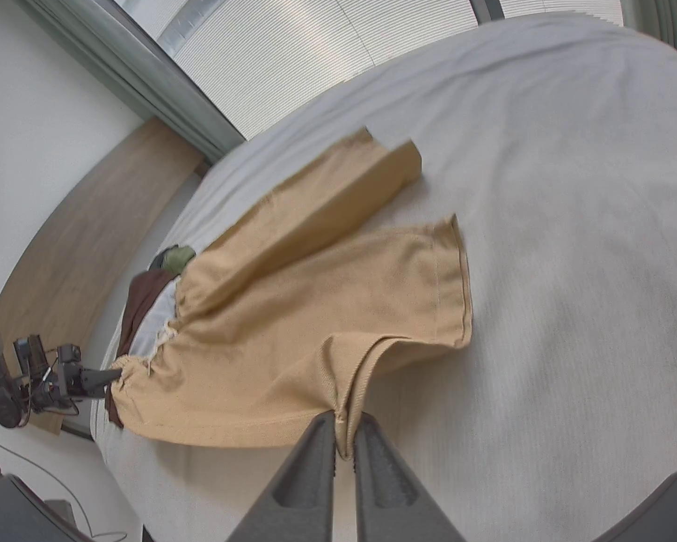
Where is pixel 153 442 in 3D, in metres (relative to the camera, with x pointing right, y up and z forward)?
(-0.296, -0.264, 0.271)

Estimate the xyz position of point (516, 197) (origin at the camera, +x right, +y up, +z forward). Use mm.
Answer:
(153, 66, 177)

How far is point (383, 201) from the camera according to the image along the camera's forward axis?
255mm

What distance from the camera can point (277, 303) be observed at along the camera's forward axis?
257 mm

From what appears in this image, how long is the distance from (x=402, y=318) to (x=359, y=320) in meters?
0.037

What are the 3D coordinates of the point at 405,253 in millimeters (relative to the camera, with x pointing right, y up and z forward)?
(59, 16, 207)

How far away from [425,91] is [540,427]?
0.538 metres

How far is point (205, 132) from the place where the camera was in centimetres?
113.1

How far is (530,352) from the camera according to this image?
0.382ft

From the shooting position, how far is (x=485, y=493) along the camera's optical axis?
8.8cm

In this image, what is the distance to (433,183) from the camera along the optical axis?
0.241m

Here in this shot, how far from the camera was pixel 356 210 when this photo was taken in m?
0.250

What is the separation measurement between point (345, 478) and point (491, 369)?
0.122m

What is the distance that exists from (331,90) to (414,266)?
1.000 metres

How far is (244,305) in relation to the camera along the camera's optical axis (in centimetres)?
27.4

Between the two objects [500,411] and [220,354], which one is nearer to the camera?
[500,411]

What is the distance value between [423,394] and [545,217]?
0.164 m

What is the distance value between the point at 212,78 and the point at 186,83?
0.458 feet

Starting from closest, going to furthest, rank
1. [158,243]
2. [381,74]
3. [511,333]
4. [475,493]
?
[475,493], [511,333], [381,74], [158,243]

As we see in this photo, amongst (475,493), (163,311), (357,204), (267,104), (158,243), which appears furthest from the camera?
(267,104)

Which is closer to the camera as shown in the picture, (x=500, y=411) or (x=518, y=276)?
(x=500, y=411)

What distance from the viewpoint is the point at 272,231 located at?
1.171 feet

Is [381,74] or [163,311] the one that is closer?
[163,311]
